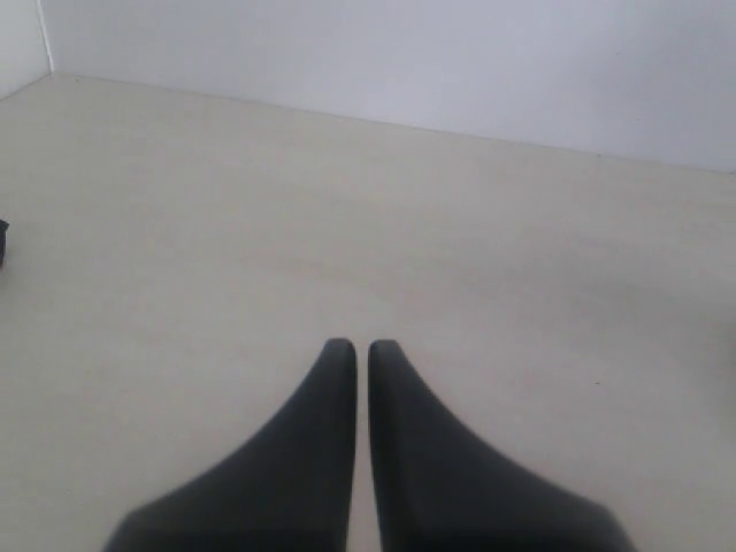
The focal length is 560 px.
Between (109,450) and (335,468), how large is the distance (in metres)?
0.25

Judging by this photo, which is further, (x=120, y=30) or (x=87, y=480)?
(x=120, y=30)

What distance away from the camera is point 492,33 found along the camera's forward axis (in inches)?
22.13

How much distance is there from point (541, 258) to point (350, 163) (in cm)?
20.3

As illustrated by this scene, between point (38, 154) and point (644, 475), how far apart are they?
0.51 m

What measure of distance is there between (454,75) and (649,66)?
7.40 inches

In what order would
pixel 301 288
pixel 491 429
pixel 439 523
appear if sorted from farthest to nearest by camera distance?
1. pixel 301 288
2. pixel 491 429
3. pixel 439 523

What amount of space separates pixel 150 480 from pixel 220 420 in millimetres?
43

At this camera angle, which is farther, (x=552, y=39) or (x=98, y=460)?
(x=552, y=39)

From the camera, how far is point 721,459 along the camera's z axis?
0.32 m

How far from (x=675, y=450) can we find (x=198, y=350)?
276 millimetres

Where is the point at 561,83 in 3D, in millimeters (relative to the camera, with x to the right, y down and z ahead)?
(200, -170, 582)

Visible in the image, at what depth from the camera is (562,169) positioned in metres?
0.60

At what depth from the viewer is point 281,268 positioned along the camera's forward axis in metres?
0.40

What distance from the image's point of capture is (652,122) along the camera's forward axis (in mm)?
595

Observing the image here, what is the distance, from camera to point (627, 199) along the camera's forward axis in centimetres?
56.4

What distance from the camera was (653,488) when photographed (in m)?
0.30

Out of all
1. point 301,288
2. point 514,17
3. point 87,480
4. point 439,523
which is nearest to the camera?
point 439,523

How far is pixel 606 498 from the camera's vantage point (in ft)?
0.94

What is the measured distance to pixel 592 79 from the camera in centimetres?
57.6

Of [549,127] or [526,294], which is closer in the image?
[526,294]

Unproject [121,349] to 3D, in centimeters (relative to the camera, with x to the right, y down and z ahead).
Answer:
(-14.0, 5.6, 32.6)

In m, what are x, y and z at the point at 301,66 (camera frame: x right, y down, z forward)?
(-0.068, -0.196, 0.605)
